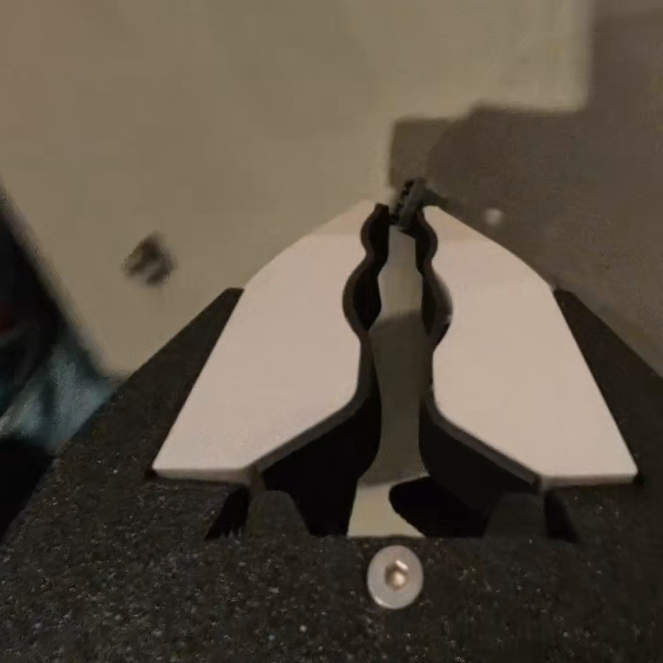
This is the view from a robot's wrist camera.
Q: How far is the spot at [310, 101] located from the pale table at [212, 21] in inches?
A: 1.8in
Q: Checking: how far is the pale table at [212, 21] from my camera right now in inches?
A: 6.2in
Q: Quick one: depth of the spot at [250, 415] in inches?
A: 3.0in
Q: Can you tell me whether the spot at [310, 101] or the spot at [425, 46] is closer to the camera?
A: The spot at [425, 46]
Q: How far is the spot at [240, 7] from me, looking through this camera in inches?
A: 5.9in
